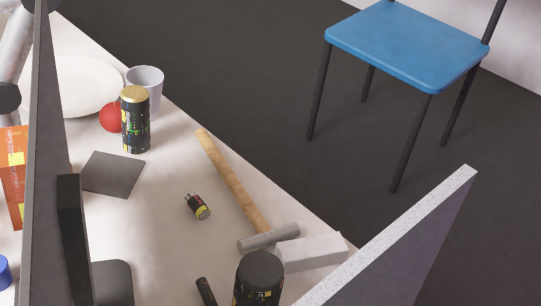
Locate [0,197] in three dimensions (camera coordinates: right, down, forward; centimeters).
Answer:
(-46.8, 7.7, 100.5)

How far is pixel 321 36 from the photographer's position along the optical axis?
281.7 centimetres

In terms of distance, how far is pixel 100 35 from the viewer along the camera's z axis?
2.582 metres

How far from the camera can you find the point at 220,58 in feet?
8.386

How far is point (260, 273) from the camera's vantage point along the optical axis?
2.668ft

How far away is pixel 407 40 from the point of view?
1.932 meters

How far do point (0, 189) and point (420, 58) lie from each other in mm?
1318

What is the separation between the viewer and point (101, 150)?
44.28 inches

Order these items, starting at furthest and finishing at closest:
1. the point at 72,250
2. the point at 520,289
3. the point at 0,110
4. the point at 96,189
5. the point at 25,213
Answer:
the point at 520,289 > the point at 96,189 > the point at 0,110 > the point at 72,250 > the point at 25,213

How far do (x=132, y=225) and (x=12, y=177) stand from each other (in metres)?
0.211

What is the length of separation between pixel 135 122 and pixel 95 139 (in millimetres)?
128

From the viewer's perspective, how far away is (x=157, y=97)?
3.833 ft

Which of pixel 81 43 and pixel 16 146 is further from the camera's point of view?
pixel 81 43

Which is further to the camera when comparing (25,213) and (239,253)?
(239,253)

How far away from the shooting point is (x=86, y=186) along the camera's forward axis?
1041mm

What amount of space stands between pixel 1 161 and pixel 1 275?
0.549 feet

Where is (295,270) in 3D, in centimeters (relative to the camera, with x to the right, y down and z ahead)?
(4.1, 19.4, 95.4)
